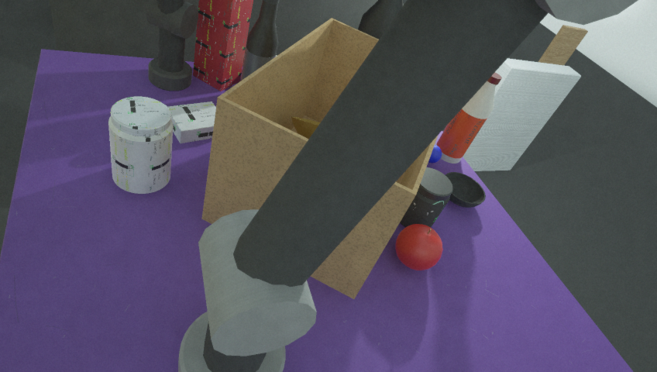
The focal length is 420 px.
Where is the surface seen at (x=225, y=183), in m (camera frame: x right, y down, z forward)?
(-0.143, -0.004, 0.586)

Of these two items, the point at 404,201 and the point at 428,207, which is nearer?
the point at 404,201

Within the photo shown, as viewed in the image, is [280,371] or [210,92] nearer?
[280,371]

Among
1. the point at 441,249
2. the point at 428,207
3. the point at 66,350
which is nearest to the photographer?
the point at 66,350

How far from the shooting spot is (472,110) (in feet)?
2.87

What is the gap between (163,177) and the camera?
2.137 feet

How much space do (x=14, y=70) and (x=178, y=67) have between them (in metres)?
1.62

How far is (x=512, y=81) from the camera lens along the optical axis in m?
2.00

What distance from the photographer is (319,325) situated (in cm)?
57.5

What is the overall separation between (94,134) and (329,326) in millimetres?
501

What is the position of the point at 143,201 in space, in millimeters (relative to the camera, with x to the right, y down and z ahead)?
(-279, 24, 641)

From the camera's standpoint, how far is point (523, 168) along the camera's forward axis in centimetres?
262.4

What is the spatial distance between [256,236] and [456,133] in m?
0.68

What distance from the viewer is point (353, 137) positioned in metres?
0.27

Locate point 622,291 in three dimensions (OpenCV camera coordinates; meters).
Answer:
(1.416, 0.505, 2.045)

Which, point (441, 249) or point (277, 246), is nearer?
point (277, 246)

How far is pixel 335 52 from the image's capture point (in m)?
0.82

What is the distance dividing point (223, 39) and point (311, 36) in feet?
0.72

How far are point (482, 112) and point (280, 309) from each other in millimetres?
684

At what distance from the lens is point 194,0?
1142mm

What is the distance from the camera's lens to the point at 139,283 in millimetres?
546

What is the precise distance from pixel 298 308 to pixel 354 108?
0.18 metres

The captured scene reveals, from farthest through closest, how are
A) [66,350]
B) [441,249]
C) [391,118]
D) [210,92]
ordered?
[210,92] → [441,249] → [66,350] → [391,118]
